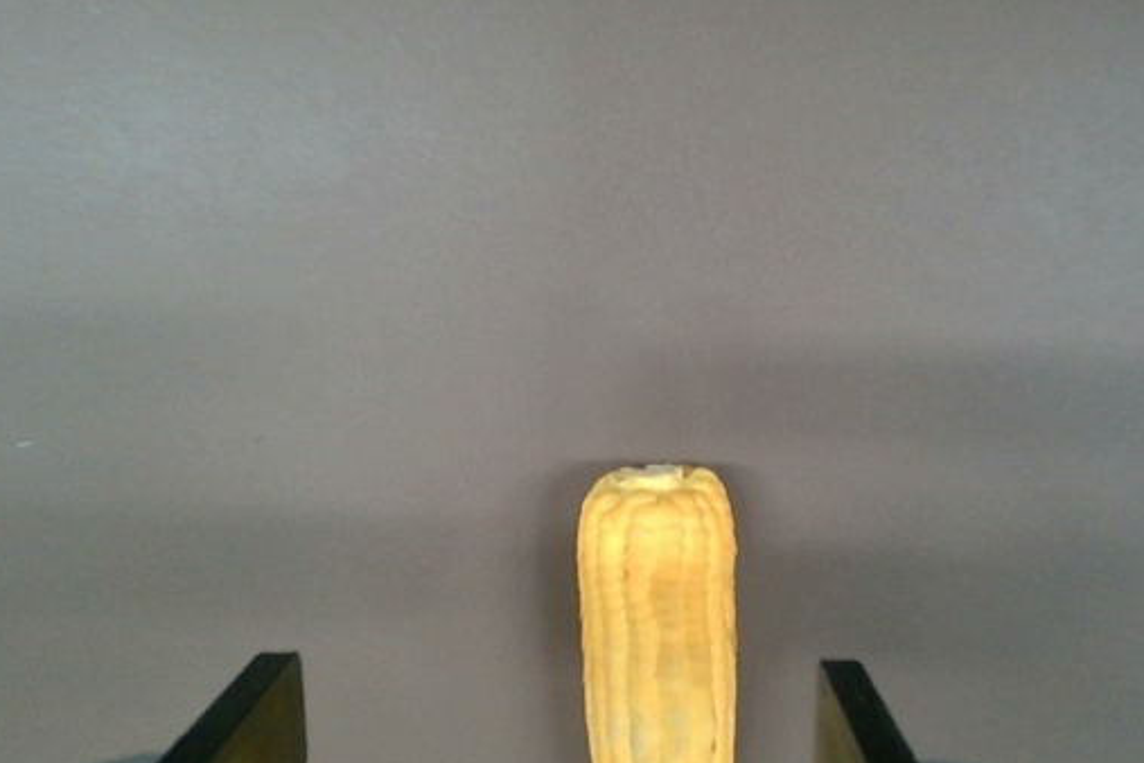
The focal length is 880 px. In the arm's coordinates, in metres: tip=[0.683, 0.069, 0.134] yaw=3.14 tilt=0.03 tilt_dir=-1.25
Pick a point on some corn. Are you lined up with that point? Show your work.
Corn: pixel (657, 531)
Where the gripper would land: (590, 532)
Offset right in the picture ≈ 0.020 m
Offset up in the picture ≈ 0.002 m
Picture right, in the arm's axes = (cos(yaw), sin(yaw)) = (cos(3.14), sin(3.14)) = (-1.000, 0.002)
Picture up, in the arm's axes = (-sin(yaw), cos(yaw)) = (-0.002, -1.000)
Move = offset right · picture right + offset up · picture up = 0.020 · (-1.000, 0.002) + 0.002 · (-0.002, -1.000) = (-0.020, -0.002) m
Target = tip + move = (0.683, 0.069) + (-0.020, -0.002) = (0.663, 0.067) m
Length of the move = √((-0.020)² + (-0.002)²) = 0.02010 m
Lined up (within 0.02 m)? 0.02010 ≥ 0.02, so no
